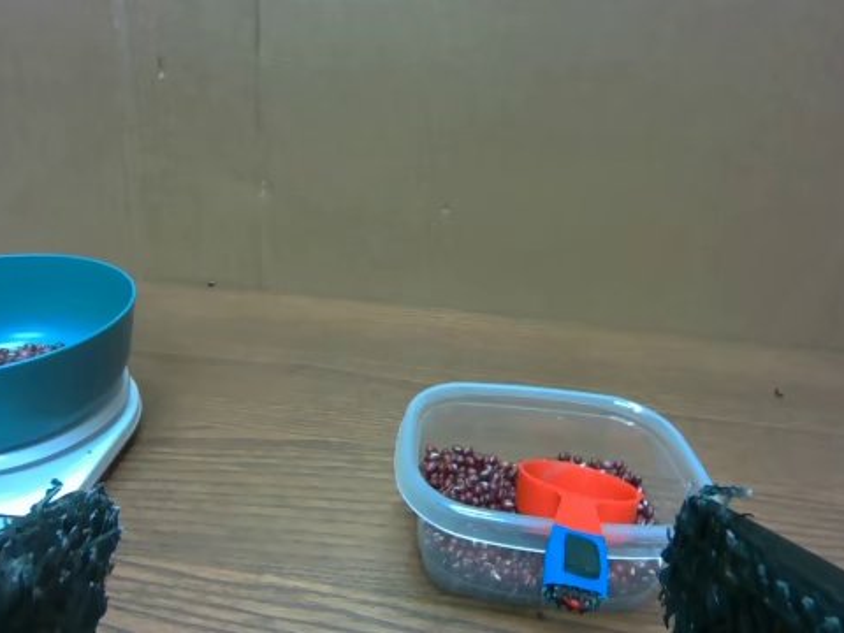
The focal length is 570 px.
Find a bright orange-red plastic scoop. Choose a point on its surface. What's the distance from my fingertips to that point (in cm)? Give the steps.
Where the fingertips would meet: pixel (396, 523), depth ≈ 9.5 cm
Bright orange-red plastic scoop: pixel (556, 489), depth ≈ 27.9 cm
Forward = object depth - fingertip depth = 27.9 - 9.5 = 18.4 cm
Right of the fingertips ≈ 7.8 cm
Down from the fingertips ≈ 5.1 cm
Total distance = √(forward² + right² + down²) = √(18.4² + 7.8² + 5.1²) = 20.6 cm
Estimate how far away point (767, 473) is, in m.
0.410
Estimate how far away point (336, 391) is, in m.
0.468
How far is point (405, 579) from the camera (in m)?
0.306
